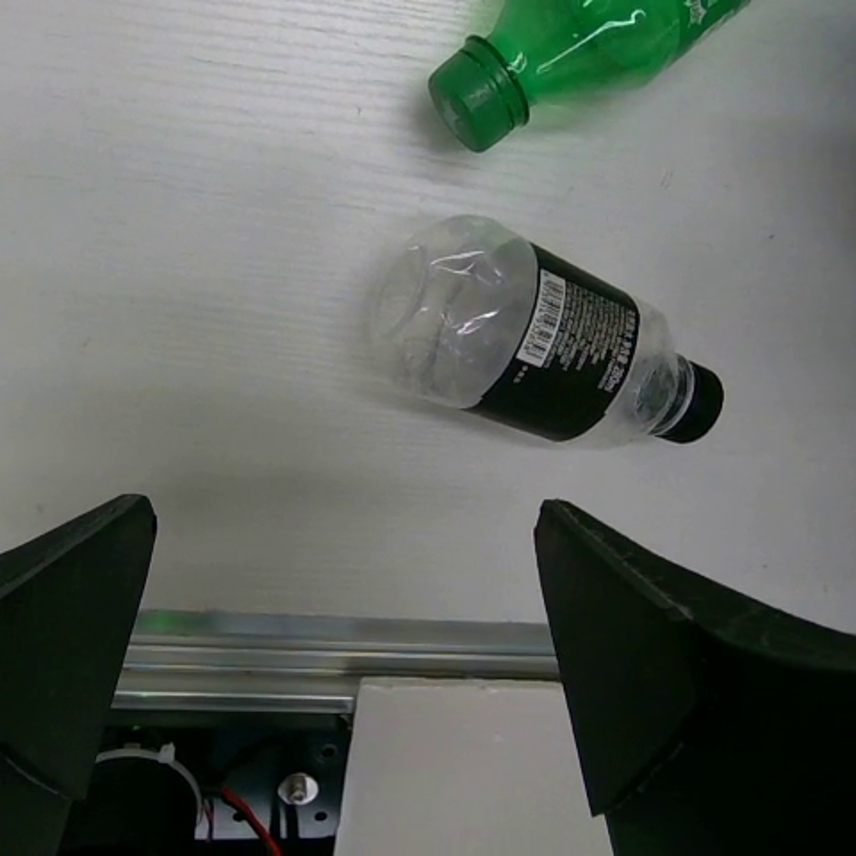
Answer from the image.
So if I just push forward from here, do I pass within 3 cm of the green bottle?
No

